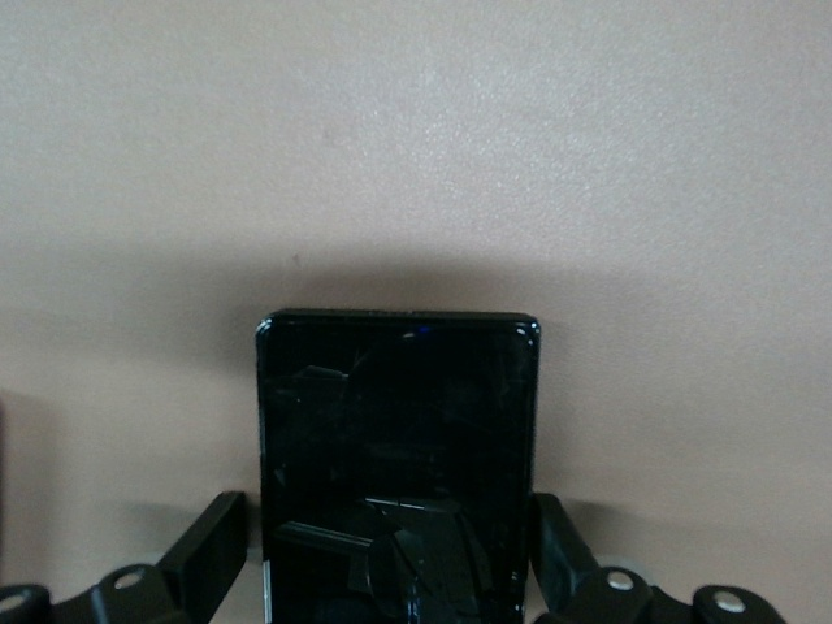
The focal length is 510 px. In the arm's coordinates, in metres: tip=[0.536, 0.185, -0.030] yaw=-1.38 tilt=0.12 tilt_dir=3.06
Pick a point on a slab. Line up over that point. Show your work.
Slab: at (397, 416)
Where the gripper would land: (388, 508)
Gap right in the image ≈ 0.006 m
Gap up in the image ≈ 0.045 m
Image right, in the arm's axes = (cos(yaw), sin(yaw)) = (cos(-1.38), sin(-1.38)) = (0.190, -0.982)
Image up, in the arm's axes = (-sin(yaw), cos(yaw)) = (0.982, 0.190)
Move = gap right × image right + gap up × image up = 0.006 × (0.190, -0.982) + 0.045 × (0.982, 0.190) = (0.045, 0.003) m
Goal = tip + move = (0.536, 0.185) + (0.045, 0.003) = (0.581, 0.188) m
Distance to move = √(0.045² + 0.003²) = 0.045 m
Lined up before the move (within 0.02 m)? 0.045 ≥ 0.02, so no
